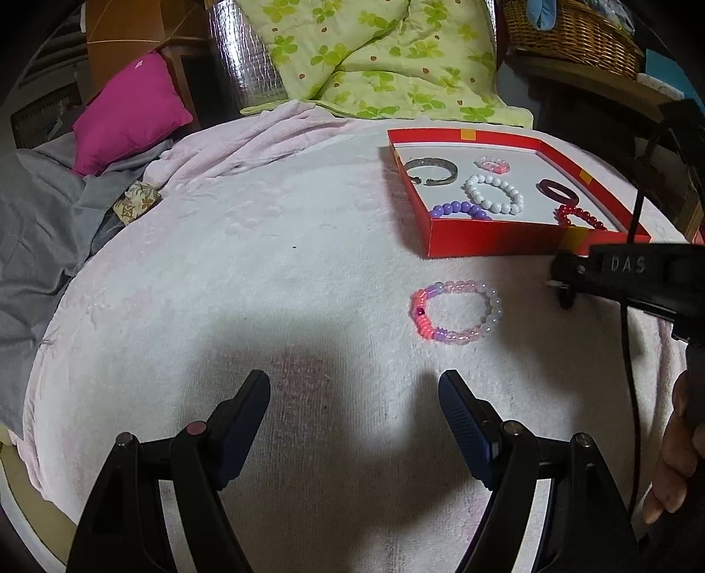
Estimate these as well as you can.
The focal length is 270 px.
<question>Which is closer to where the photo was taken from, the red tray @ 484,239 or the metal cuff @ 432,172?</question>
<answer>the red tray</answer>
<question>Are the camera and the point at 239,299 separated by more than 300mm?</question>
<answer>no</answer>
<question>Give the 3D distance separating the metal cuff @ 432,172 and the point at 513,263. Use millimeters.</question>
<answer>around 155mm</answer>
<question>Find the distance between the point at 513,263 and the camera. Use millimeters.</question>
<answer>around 173mm</answer>
<question>At what distance from the camera does the point at 266,303 appear, in millimeters?</question>
<answer>around 181mm</answer>
<question>Tell me the distance from the viewpoint to the point at 295,170. Use millimeters.</question>
<answer>around 339mm</answer>
<question>Does the gap between the lens and the point at 531,198 exceed 400mm?</question>
<answer>no</answer>
<question>More than 200mm between the camera and the point at 380,177?</question>
<answer>yes</answer>
